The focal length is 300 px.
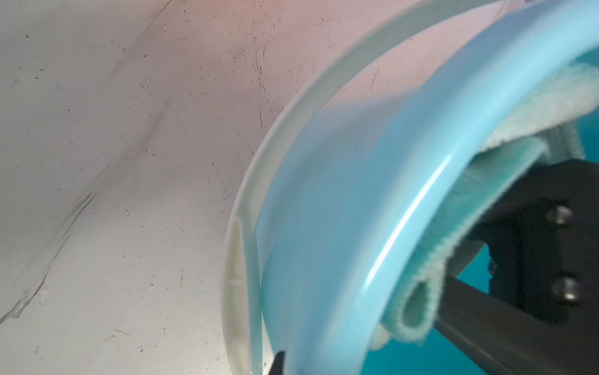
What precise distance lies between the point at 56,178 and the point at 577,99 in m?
0.320

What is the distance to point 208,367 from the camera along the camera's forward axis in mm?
262

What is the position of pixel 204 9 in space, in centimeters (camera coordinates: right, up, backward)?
(-9.5, 16.8, -31.9)

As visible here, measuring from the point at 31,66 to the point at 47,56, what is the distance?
0.014 metres

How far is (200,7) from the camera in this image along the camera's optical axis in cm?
31.8

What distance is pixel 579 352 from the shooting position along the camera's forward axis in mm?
77

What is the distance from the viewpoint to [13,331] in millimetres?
230

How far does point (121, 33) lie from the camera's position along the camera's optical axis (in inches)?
11.46

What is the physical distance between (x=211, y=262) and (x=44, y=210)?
132 mm

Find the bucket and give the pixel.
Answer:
[357, 192]

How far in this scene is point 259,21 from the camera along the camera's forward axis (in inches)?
13.20

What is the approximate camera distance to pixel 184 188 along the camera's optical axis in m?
0.282

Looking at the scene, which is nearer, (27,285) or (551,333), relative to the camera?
(551,333)

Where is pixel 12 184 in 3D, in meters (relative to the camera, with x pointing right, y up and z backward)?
(-0.219, 0.002, -0.247)

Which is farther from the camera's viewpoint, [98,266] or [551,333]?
[98,266]

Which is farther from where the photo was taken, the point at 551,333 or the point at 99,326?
the point at 99,326

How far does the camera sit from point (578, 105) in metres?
0.074

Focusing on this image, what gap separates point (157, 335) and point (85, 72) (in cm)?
21.8
